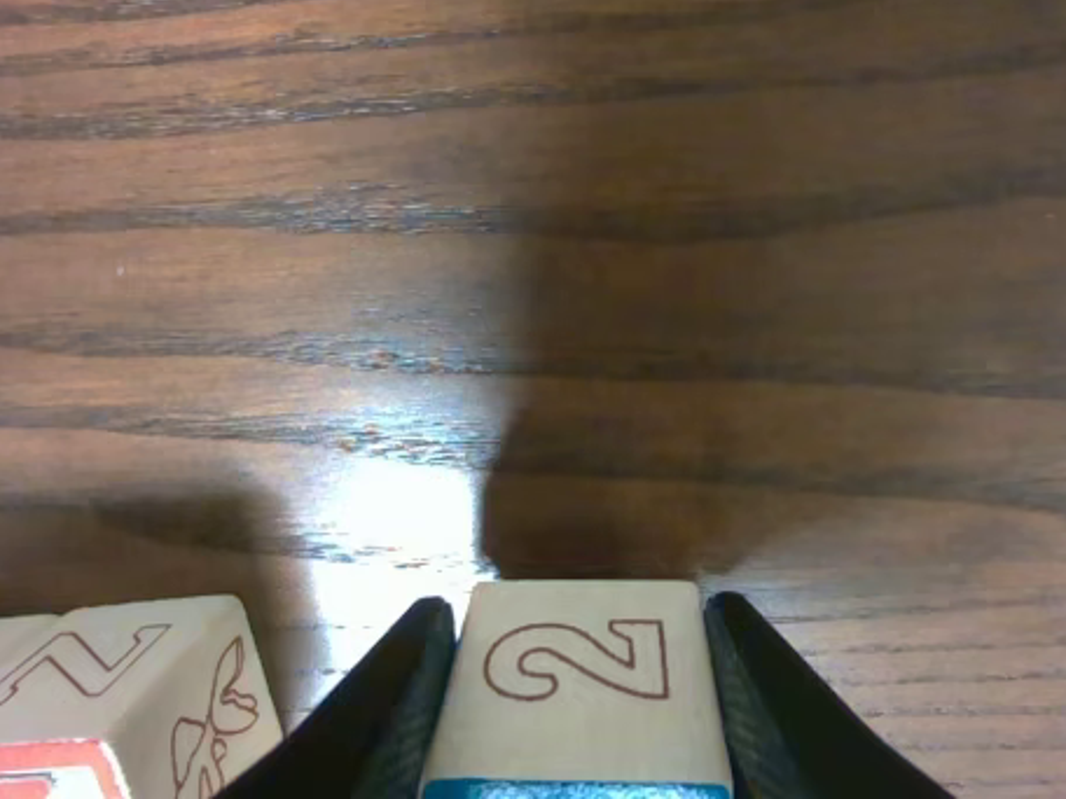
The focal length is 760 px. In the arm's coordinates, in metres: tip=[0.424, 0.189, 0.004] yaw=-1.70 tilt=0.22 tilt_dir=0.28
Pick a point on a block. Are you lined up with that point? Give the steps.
Block: at (583, 709)
Spot straight below the gripper: (566, 653)
Gap right in the image ≈ 0.003 m
Gap up in the image ≈ 0.004 m
Image right, in the arm's axes = (cos(yaw), sin(yaw)) = (cos(-1.70), sin(-1.70)) = (-0.129, -0.992)
Image up, in the arm's axes = (-sin(yaw), cos(yaw)) = (0.992, -0.129)
Move = gap right × image right + gap up × image up = 0.003 × (-0.129, -0.992) + 0.004 × (0.992, -0.129) = (0.004, -0.003) m
Target = tip + move = (0.424, 0.189) + (0.004, -0.003) = (0.428, 0.186) m
Distance to move = √(0.004² + (-0.003)²) = 0.005 m
Lined up (within 0.02 m)? 0.005 < 0.02, so yes
